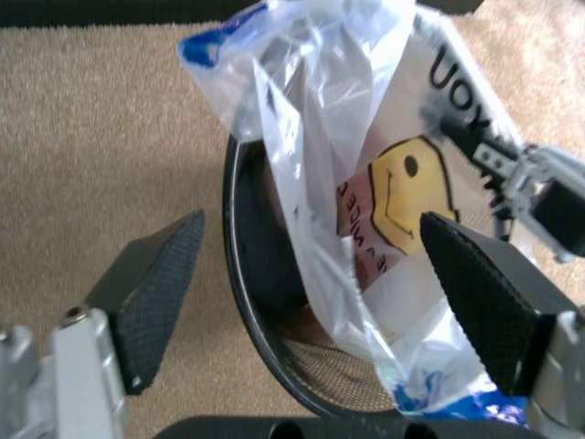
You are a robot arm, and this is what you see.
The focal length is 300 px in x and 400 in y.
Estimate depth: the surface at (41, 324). I'd say 377 mm.
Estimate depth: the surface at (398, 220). I'd say 319 mm.
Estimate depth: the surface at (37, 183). I'd say 406 mm.
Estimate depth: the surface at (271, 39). I'd say 210 mm.
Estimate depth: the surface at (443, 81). I'd say 252 mm.
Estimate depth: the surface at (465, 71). I'd say 240 mm.
